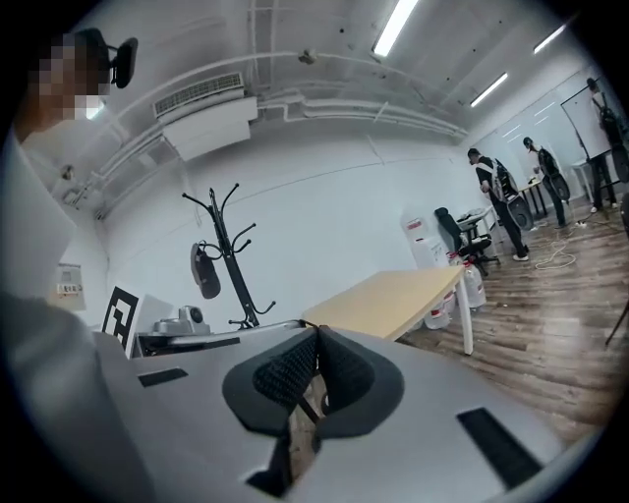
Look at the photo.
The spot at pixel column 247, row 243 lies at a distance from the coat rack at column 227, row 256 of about twelve centimetres.
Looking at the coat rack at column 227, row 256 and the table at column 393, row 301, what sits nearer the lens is the coat rack.
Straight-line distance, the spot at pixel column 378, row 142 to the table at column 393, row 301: two hundred fifty-five centimetres.
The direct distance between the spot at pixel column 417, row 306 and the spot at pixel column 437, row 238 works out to one hundred forty-six centimetres.
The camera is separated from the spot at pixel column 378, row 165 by one hundred ninety-five centimetres.
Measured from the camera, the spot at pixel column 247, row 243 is sixty-six centimetres away.
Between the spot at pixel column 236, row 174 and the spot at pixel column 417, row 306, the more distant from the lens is the spot at pixel column 236, row 174.
